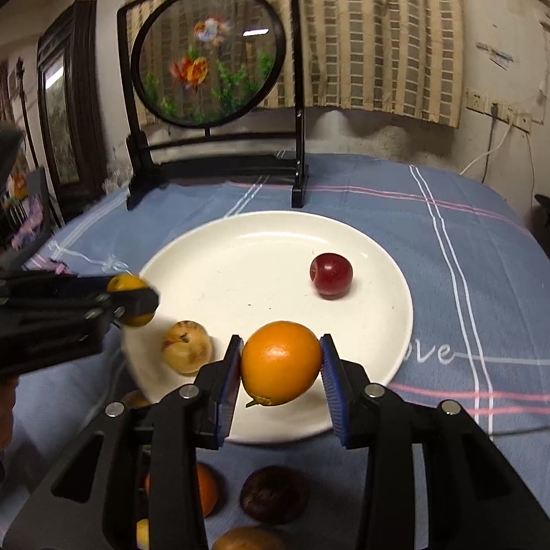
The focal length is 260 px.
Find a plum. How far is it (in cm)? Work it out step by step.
Pixel: (331, 275)
Edges: (310, 276), (353, 276)
Span in pixels = 353 - 310 = 43 px
Actual span ≈ 3.8 cm
Depth = focal length × actual span / span in pixels = 260 × 3.8 / 43 = 23.0 cm
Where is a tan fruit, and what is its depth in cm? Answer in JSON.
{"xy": [187, 347], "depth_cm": 17.3}
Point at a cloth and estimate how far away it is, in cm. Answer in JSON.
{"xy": [498, 296], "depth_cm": 21.3}
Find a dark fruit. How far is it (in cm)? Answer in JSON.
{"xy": [274, 493], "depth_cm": 11.0}
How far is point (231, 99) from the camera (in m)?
0.361
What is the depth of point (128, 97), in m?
0.358
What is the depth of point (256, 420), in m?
0.152
